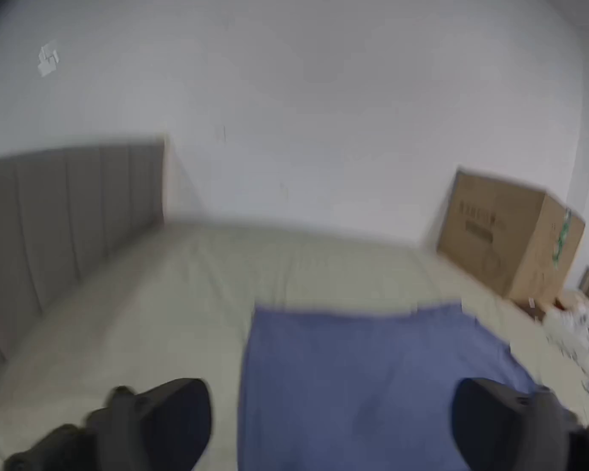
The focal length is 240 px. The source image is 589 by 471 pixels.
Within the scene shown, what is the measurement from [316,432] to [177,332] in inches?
12.24

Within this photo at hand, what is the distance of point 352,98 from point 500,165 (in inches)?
40.63

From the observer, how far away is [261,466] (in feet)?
0.66

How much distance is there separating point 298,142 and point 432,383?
3.466ft

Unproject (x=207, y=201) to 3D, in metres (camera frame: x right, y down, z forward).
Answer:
(-0.425, -0.174, 1.147)

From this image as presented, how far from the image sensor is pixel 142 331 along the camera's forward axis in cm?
39.3

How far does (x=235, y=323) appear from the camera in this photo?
464 mm

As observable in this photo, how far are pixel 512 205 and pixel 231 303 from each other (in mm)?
1133

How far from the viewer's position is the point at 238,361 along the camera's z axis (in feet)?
1.21

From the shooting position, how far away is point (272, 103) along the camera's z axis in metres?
1.02

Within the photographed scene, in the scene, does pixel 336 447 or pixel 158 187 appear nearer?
pixel 336 447

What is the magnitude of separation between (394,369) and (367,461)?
201 mm

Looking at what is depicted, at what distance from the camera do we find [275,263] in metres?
0.77

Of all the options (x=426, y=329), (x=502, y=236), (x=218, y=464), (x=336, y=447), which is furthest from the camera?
(x=502, y=236)

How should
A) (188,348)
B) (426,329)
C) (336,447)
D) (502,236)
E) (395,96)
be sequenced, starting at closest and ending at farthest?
(336,447) → (188,348) → (426,329) → (502,236) → (395,96)

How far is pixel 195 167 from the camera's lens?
1.09m

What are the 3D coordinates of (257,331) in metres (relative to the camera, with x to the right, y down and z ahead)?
(-0.077, 0.186, 0.448)

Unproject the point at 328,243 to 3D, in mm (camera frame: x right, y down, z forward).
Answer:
(146, 35, 1034)

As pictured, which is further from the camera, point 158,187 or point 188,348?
point 158,187

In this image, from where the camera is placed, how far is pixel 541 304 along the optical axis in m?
0.73

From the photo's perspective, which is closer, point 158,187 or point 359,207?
point 158,187

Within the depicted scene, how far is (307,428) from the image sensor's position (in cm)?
25.9

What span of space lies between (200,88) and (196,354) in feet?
3.66
